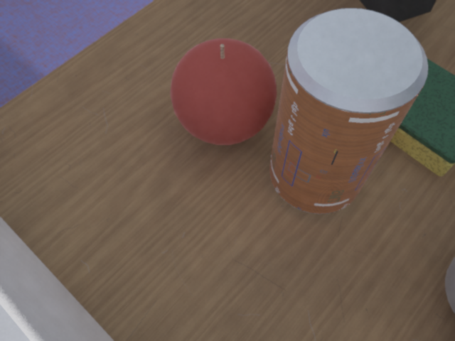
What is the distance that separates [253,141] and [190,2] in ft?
0.54

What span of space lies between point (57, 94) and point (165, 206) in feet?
0.45

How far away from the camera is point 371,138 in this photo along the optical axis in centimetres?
20.3

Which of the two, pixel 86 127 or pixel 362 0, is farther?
pixel 362 0

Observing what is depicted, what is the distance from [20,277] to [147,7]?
299 millimetres

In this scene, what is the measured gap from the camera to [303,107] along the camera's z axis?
19.9 cm

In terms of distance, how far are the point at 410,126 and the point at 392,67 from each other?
0.12 m

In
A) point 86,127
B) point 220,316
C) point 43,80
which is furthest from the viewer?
point 43,80

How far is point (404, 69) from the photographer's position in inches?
7.46

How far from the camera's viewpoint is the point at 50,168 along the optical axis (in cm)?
30.7

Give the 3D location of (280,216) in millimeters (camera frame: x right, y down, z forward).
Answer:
(36, 32, 286)

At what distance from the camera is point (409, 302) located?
0.845ft

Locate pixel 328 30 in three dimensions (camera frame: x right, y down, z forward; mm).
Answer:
(49, -68, 202)

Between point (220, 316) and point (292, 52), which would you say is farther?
point (220, 316)

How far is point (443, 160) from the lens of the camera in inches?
11.26

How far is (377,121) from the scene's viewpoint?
0.622ft

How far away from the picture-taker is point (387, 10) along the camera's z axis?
14.07 inches
